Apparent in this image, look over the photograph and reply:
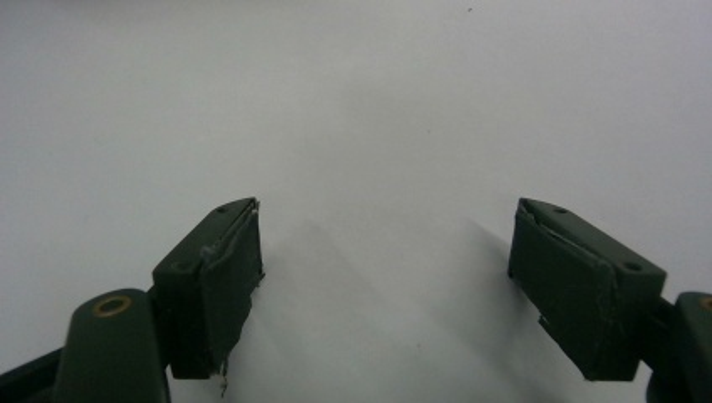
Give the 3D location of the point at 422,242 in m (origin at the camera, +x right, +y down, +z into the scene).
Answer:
(0.020, 0.012, 0.110)

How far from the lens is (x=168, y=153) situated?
126mm

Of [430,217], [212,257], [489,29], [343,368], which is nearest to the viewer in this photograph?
[212,257]

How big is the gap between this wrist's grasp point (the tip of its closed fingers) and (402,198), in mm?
11

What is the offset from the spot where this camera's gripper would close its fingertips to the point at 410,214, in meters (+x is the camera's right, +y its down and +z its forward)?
(0.008, -0.002, 0.002)

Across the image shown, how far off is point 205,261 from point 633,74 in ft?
0.570

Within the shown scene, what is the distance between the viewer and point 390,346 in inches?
3.75

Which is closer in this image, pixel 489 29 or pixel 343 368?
pixel 343 368

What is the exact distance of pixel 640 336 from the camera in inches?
2.38

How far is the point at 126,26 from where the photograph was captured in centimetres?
16.0

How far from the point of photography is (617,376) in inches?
2.44

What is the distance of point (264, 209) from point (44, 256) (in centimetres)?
6.5

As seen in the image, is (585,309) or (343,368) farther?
(343,368)

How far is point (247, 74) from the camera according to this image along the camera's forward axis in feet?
0.476

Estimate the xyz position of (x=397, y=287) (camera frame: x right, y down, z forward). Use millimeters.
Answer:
(12, 24, 103)

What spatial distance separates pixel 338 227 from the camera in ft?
0.368

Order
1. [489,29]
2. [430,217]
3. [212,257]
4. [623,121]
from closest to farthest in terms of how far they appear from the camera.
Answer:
[212,257] < [430,217] < [623,121] < [489,29]

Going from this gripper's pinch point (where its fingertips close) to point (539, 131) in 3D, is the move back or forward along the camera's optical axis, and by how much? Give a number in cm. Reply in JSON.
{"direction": "forward", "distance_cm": 1.9}

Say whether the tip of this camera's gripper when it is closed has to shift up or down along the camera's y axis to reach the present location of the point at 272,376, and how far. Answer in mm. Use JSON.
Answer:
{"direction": "down", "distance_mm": 38}

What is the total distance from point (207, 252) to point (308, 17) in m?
0.136

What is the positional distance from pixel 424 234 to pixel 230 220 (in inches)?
2.32

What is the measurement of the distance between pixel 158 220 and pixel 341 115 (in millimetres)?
71

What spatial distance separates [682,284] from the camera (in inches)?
4.11

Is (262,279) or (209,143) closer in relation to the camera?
(262,279)

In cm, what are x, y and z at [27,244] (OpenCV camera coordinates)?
(-9.8, 1.3, 10.8)

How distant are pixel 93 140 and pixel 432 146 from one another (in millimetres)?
120

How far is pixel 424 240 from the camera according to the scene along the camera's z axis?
110 mm
